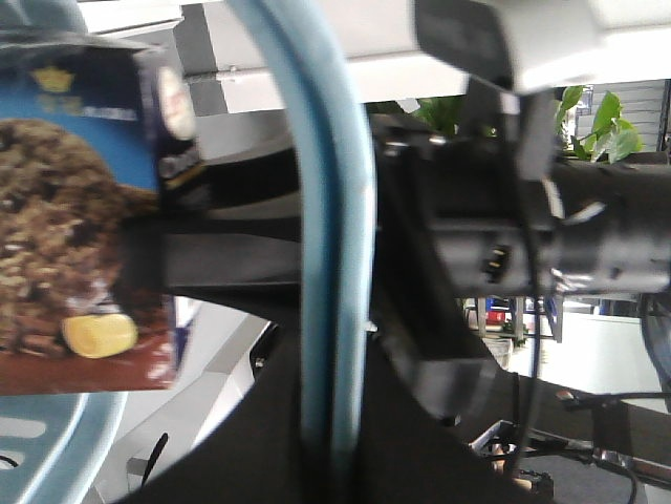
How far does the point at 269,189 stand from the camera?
0.197 m

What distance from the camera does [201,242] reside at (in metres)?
0.162

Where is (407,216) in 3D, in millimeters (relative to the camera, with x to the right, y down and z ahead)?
(28, -5, 171)

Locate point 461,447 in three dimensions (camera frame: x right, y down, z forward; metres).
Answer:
(0.020, 0.031, 0.074)

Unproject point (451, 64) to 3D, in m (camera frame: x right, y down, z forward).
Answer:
(0.041, -0.053, 0.164)

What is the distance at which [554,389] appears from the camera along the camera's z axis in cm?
42.3

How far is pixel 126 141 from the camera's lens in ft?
0.493

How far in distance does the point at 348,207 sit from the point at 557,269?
0.464 ft

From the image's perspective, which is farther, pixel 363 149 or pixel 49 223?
pixel 49 223

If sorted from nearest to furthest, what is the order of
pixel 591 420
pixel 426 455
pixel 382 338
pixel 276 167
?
pixel 426 455 → pixel 382 338 → pixel 276 167 → pixel 591 420

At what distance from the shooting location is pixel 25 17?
18.7cm

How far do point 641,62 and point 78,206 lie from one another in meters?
1.268

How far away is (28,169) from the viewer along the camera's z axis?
145 millimetres

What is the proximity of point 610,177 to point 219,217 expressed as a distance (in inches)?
6.02

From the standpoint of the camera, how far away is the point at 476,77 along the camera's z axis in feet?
0.509

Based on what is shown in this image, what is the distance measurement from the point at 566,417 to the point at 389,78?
1.090 meters

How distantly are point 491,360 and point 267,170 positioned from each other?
103mm

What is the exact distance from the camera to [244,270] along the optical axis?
166mm

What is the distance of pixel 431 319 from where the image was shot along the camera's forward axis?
14.6 centimetres

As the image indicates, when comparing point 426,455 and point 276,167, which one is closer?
point 426,455

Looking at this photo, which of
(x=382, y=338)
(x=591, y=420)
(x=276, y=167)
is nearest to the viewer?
(x=382, y=338)

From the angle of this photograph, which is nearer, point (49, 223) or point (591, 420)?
point (49, 223)

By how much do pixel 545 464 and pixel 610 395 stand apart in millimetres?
76
